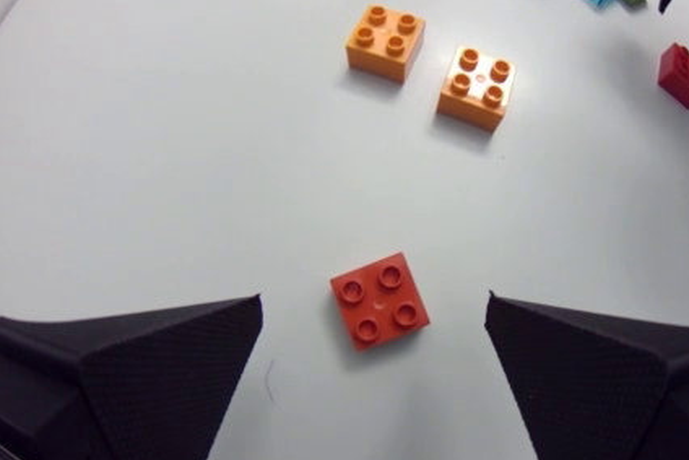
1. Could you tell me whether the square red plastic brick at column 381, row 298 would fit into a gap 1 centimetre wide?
No.
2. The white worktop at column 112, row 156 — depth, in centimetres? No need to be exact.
Maybe 18 centimetres.
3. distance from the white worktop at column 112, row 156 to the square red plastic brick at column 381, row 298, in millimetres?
It's about 178 millimetres.
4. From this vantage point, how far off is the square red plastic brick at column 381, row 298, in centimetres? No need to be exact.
Depth: 14 centimetres.
